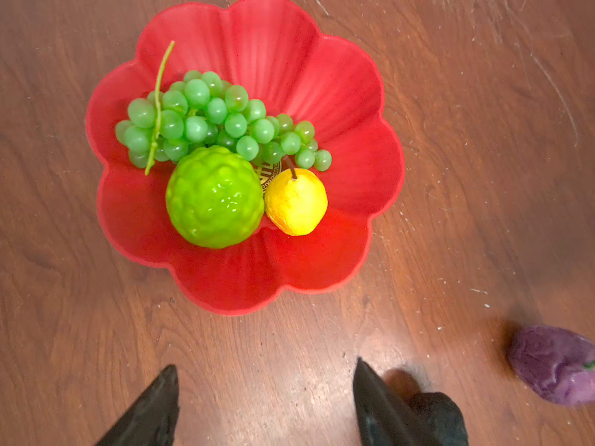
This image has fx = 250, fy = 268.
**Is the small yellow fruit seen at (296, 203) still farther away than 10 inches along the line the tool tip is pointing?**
no

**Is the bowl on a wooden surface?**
Yes, it's on a brown wood-grain surface.

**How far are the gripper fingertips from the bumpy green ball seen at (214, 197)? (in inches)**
4.6

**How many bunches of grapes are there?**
One bunch.

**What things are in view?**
A red bowl holding green grapes, a bumpy green fruit and a yellow pear, plus a purple eggplant-like item, a dark object by the gripper, and the gripper's fingers.

